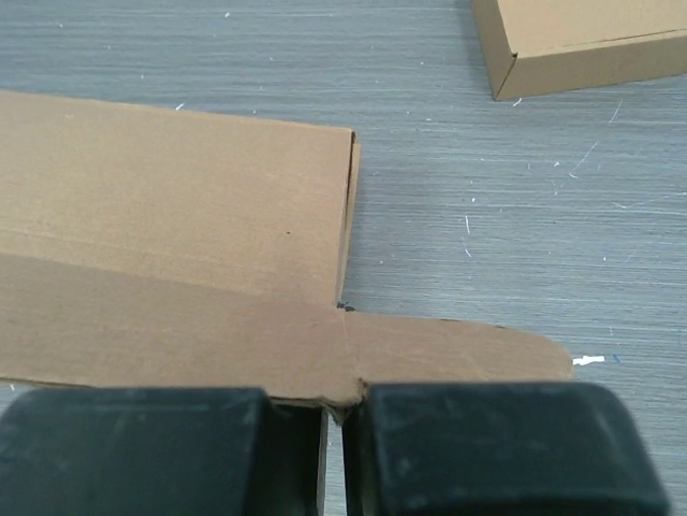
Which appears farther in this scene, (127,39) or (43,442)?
(127,39)

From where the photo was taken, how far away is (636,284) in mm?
363

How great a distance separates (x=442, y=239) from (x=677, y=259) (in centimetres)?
20.5

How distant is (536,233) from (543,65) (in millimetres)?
147

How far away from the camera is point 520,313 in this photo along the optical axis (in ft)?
1.19

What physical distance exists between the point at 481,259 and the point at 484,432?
14.28 inches

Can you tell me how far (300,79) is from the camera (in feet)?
1.40

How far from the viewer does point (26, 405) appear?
3.5cm

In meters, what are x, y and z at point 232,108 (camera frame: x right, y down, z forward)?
(-0.106, -0.156, 0.423)

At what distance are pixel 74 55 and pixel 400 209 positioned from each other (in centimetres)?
38.7

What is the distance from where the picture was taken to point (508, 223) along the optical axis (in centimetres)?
38.2

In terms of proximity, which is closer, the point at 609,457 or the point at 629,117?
the point at 609,457

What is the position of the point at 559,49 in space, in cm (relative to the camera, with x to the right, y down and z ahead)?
(18.7, -17.9, 35.1)

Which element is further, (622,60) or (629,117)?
(629,117)

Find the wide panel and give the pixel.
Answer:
(172, 215)

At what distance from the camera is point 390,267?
37.8 centimetres

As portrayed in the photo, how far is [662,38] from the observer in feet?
1.15

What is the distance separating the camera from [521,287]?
1.206 feet
